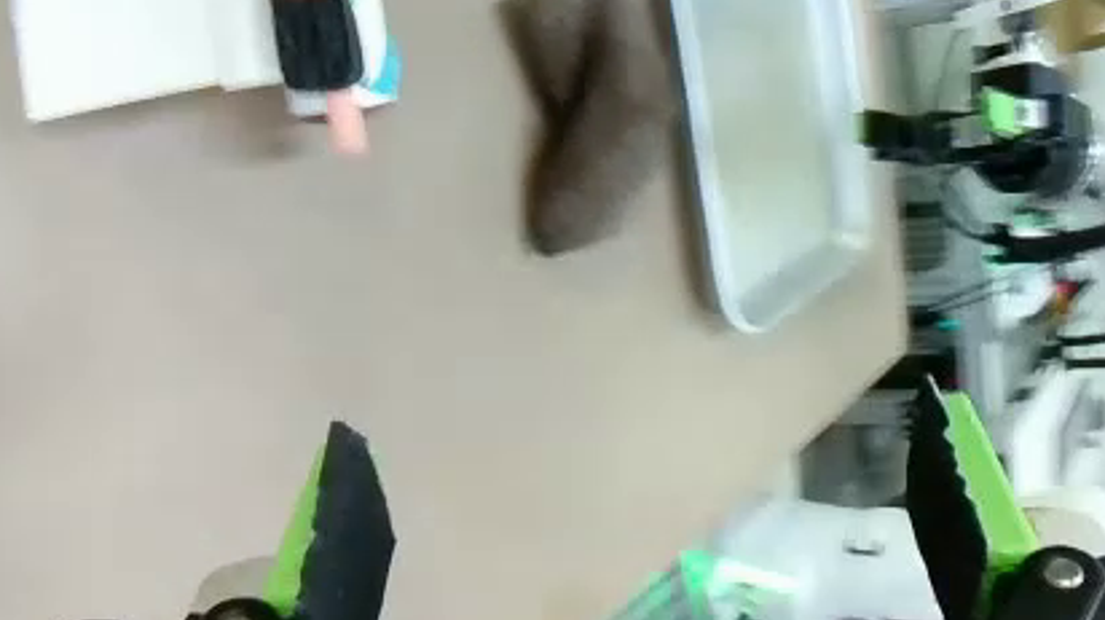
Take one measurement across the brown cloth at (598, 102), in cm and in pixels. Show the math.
Physical size ~ 7.7 cm
Edges: (546, 108), (672, 95)
Size in the image = sqrt((672 - 546)**2 + (108 - 95)**2) = 127 px
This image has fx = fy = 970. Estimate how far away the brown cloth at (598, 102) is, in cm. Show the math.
Distance = focal length * physical size / size in the image = 970 * 7.7 / 127 = 58.8 cm
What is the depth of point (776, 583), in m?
0.904
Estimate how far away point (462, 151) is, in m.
0.507
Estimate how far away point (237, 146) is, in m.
0.393
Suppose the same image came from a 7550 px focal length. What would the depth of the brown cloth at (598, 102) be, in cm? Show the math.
Distance = focal length * physical size / size in the image = 7550 * 7.7 / 127 = 457.8 cm
